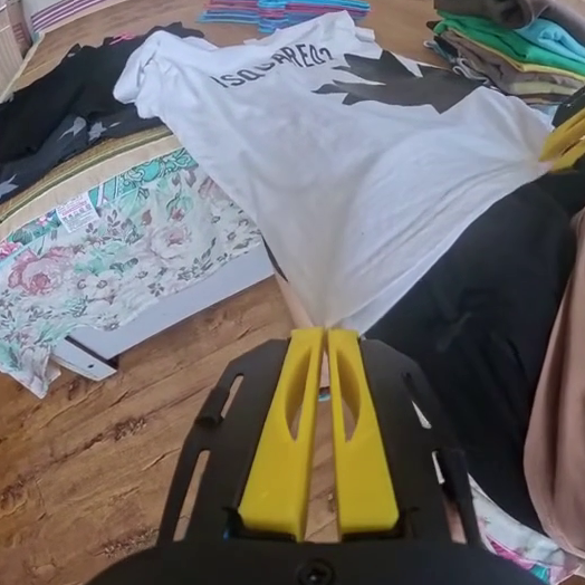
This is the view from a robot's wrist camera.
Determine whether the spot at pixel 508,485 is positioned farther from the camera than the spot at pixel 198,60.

No

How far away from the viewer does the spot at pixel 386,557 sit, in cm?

Roughly 4 cm

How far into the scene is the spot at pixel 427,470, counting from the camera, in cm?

Roughly 6 cm

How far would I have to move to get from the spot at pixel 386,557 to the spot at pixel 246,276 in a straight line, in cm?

Roughly 73 cm

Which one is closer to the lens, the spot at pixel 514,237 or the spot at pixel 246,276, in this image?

The spot at pixel 514,237

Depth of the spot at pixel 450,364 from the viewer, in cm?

Roughly 19 cm

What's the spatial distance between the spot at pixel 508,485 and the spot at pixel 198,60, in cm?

Roughly 64 cm

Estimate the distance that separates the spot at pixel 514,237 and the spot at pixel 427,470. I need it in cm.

Roughly 20 cm

